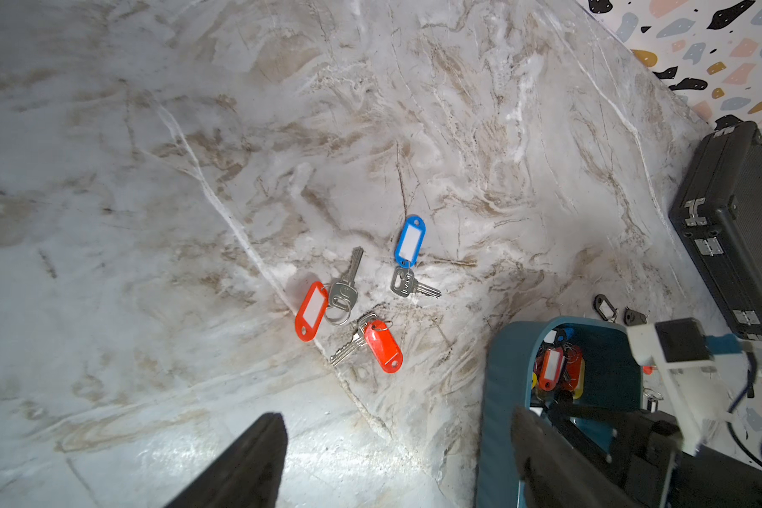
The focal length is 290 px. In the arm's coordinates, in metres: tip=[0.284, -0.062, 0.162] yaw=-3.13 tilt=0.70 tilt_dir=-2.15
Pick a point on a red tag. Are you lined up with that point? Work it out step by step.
Red tag: at (315, 304)
Where the gripper would land if lowered vertically: (321, 347)
Error right in the image ≈ -0.008 m
Error up in the image ≈ 0.033 m
Image right, in the arm's axes = (cos(yaw), sin(yaw)) = (cos(-3.13), sin(-3.13)) = (-1.000, -0.012)
Image up, in the arm's axes = (-sin(yaw), cos(yaw)) = (0.012, -1.000)
Move = error right × image right + error up × image up = -0.008 × (-1.000, -0.012) + 0.033 × (0.012, -1.000) = (0.008, -0.033) m
Goal = tip + move = (0.284, -0.062) + (0.008, -0.033) = (0.292, -0.095) m
Distance to move = √(0.008² + (-0.033)²) = 0.034 m
Lined up (within 0.02 m)? 0.034 ≥ 0.02, so no
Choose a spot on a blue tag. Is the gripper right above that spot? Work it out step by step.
Blue tag: at (413, 231)
Where the gripper would land if lowered vertically: (321, 347)
Error right in the image ≈ 0.080 m
Error up in the image ≈ 0.093 m
Image right, in the arm's axes = (cos(yaw), sin(yaw)) = (cos(-3.13), sin(-3.13)) = (-1.000, -0.012)
Image up, in the arm's axes = (-sin(yaw), cos(yaw)) = (0.012, -1.000)
Move = error right × image right + error up × image up = 0.080 × (-1.000, -0.012) + 0.093 × (0.012, -1.000) = (-0.079, -0.094) m
Goal = tip + move = (0.284, -0.062) + (-0.079, -0.094) = (0.205, -0.156) m
Distance to move = √((-0.079)² + (-0.094)²) = 0.123 m
Lined up (within 0.02 m)? 0.123 ≥ 0.02, so no
